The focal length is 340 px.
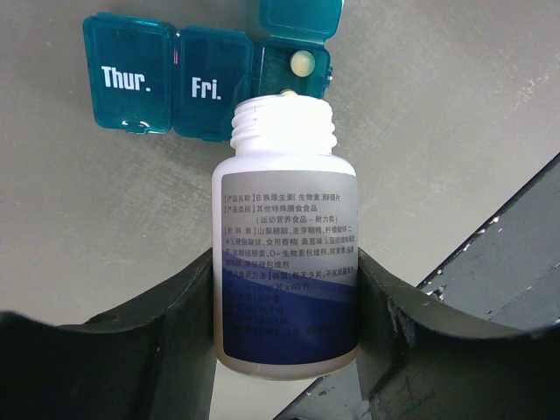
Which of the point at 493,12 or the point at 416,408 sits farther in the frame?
the point at 493,12

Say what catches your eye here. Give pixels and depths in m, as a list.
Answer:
- pill box (167,83): 0.124 m
- uncapped white bottle (284,211): 0.098 m

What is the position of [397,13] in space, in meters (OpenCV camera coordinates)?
(0.047, -0.082, 0.142)

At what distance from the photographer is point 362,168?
17.8cm

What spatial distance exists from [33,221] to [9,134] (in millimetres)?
47

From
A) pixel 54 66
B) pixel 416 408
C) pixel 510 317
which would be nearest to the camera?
pixel 416 408

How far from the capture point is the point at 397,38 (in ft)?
0.481

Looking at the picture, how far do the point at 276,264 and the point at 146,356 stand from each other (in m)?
0.044

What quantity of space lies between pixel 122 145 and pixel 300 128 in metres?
0.096

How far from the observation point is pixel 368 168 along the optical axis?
0.178m

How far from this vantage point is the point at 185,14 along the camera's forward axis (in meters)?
0.134

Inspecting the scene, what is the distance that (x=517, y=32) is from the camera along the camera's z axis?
5.92 inches

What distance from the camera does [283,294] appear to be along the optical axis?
0.318 ft

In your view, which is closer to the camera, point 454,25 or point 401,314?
point 401,314

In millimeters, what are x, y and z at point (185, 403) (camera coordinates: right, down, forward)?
(-26, 50, 87)

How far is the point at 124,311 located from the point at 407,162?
0.151 metres

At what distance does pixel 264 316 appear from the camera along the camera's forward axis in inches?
3.83

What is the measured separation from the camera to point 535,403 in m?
0.042
